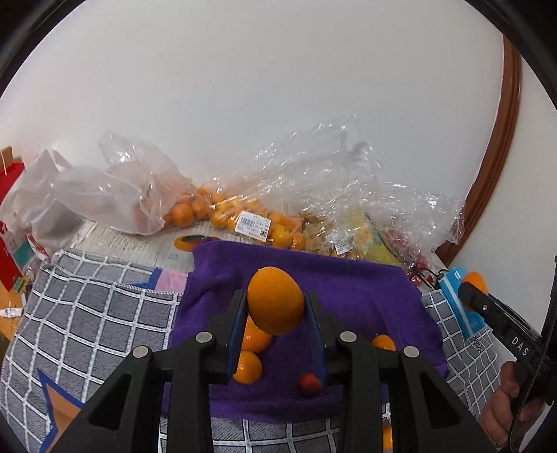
The surface at <293, 346> — depth (centimetres)?
22.4

The surface at <125, 244> — depth (centimetres)?
27.1

What's the distance from my viewpoint to the surface at <400, 267> (centimetres)?
34.1

Taking depth into account, what's the distance between the surface at <293, 346> and the surface at <400, 267> (centimetres)?
24.9

how far apart the surface at <125, 244> and the surface at <190, 209>
Measure in centimetres.
12.7

How far apart, point to point, are the surface at <336, 307> and the surface at <374, 85> (centimetres)?
40.3

